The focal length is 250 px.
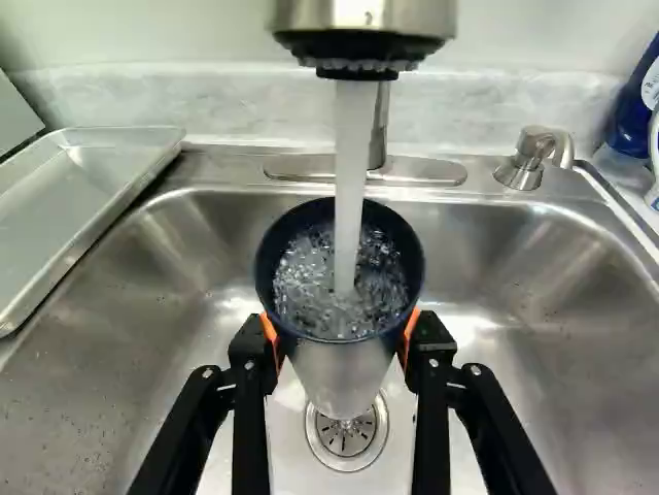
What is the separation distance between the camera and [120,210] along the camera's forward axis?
25.9 centimetres

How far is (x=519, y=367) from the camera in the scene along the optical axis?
0.342 meters

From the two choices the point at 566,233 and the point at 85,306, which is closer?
the point at 85,306

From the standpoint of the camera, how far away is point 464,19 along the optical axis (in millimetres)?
280

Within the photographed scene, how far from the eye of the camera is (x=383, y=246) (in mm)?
132

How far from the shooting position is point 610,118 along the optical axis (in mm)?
309

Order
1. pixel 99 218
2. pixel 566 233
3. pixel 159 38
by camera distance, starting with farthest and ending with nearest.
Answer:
pixel 159 38 > pixel 566 233 > pixel 99 218

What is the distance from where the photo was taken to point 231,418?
1.088ft

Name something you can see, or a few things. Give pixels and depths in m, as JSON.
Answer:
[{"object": "soap pump", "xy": [530, 156], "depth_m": 0.277}, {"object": "cup", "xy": [344, 378], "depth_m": 0.113}, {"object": "shallow metal tray", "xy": [98, 186], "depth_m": 0.309}]

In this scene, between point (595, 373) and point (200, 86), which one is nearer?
point (595, 373)

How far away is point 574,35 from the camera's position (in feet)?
0.912

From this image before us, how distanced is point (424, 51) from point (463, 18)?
34.3cm

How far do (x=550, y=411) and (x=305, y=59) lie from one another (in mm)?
426

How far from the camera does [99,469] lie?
0.245 metres

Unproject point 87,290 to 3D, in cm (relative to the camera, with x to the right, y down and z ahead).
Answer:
(-24.2, 3.1, 23.3)

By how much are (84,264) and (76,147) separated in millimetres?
279

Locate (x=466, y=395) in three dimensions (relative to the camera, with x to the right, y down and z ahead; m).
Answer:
(0.059, 0.063, 0.112)

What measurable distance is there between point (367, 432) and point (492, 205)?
0.328 metres
